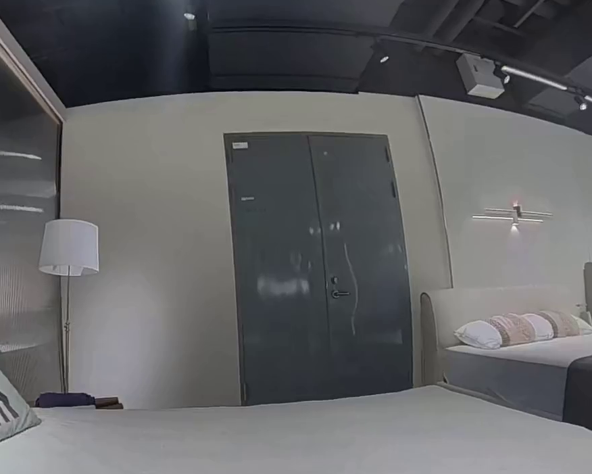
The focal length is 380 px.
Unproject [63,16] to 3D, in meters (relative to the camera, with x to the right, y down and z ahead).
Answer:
(-1.901, -2.153, 2.770)

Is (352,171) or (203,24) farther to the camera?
(352,171)

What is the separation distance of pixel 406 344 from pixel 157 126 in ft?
8.941

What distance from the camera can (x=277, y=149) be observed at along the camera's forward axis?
10.471 feet

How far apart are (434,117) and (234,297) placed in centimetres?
255.5

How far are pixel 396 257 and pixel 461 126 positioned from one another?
1593 mm

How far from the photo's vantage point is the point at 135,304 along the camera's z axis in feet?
8.726

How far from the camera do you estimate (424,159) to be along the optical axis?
348.0cm

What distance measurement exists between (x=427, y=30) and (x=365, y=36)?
127.8 centimetres

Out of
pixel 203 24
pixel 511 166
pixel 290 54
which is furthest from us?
pixel 511 166

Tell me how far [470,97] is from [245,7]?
2.621 m

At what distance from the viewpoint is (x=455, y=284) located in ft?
10.697

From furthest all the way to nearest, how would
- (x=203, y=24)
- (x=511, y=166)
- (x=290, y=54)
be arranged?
(x=511, y=166) → (x=290, y=54) → (x=203, y=24)

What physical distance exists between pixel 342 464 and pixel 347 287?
2.405 m

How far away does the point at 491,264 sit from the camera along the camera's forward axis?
3381 millimetres

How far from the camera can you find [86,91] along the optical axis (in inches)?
117.48

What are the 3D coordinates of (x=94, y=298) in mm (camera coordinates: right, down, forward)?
(-1505, 440, 2599)

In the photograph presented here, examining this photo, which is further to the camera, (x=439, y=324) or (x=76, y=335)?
(x=439, y=324)

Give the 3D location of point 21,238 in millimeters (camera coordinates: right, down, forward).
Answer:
(-1708, -53, 2016)

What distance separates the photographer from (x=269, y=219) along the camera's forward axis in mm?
3044

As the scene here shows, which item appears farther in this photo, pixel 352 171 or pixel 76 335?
pixel 352 171

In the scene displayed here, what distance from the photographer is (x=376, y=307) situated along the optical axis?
121.30 inches

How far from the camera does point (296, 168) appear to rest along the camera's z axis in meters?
3.188
